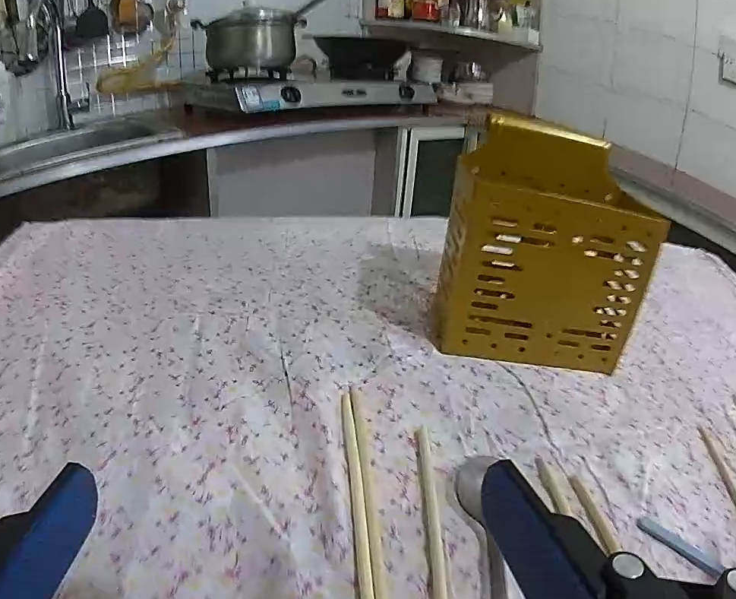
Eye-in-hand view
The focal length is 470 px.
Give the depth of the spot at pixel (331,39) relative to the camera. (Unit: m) The camera is 1.32 m from the spot at pixel (331,39).
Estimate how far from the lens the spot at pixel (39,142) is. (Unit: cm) The camera is 93 cm from the spot at pixel (39,142).
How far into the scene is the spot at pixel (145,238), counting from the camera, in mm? The depth is 462 mm.
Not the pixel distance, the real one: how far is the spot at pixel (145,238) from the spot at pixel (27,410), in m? I'd say 0.27 m.
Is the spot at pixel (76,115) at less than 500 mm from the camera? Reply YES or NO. NO.
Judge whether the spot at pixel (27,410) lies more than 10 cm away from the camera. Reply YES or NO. YES.
